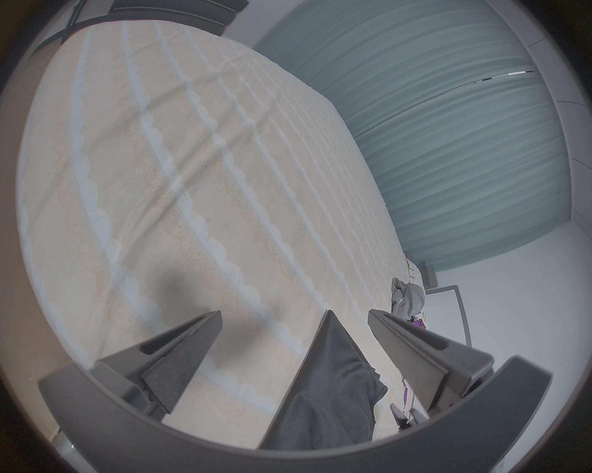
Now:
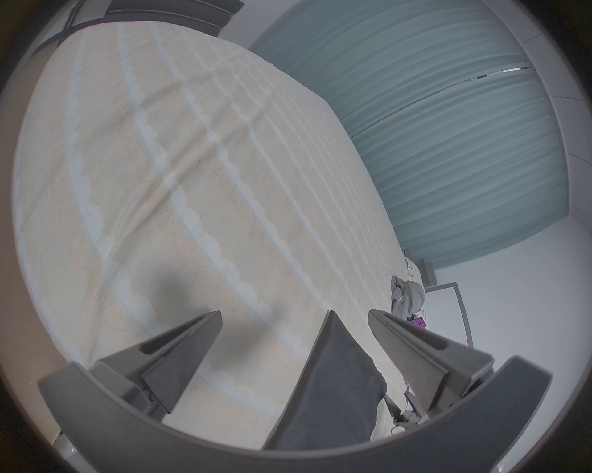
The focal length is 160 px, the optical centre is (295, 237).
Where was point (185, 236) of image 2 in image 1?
[192, 240]
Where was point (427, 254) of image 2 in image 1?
[429, 256]
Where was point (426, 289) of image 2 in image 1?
[427, 291]
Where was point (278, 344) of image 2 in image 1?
[280, 344]
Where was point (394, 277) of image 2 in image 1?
[395, 279]
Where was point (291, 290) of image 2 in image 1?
[293, 292]
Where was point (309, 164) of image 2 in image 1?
[313, 167]
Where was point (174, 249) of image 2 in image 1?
[182, 253]
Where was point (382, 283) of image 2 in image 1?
[382, 285]
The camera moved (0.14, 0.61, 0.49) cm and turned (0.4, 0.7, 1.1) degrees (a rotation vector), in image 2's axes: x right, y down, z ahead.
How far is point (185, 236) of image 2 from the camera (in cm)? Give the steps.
Match in image 1: (192, 240)
Lens distortion: too large to triangulate
Estimated depth ≈ 11.9 cm
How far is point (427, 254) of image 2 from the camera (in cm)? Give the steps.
Match in image 1: (429, 256)
Lens distortion: too large to triangulate
Estimated depth ≈ 147.0 cm
